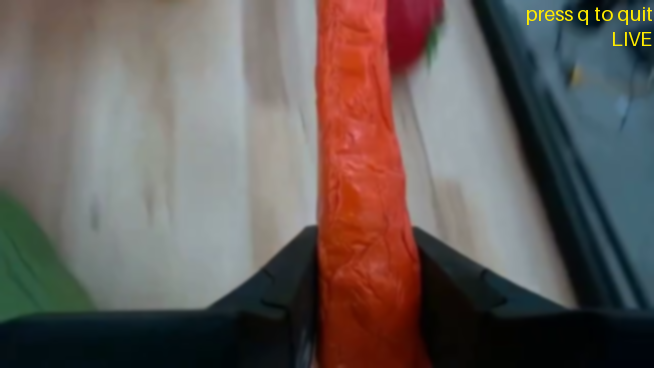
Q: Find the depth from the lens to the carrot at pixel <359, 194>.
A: ~85 mm
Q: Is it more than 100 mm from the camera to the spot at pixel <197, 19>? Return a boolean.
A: true
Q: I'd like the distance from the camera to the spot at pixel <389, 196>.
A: ~86 mm
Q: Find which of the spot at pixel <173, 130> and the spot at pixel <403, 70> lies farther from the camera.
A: the spot at pixel <403, 70>
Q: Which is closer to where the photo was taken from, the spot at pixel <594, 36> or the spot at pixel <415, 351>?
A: the spot at pixel <415, 351>
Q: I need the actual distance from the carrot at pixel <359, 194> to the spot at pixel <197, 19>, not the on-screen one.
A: ~229 mm
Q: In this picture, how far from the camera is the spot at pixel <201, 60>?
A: ~232 mm
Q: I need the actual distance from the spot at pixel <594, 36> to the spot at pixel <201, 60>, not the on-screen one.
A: ~2722 mm
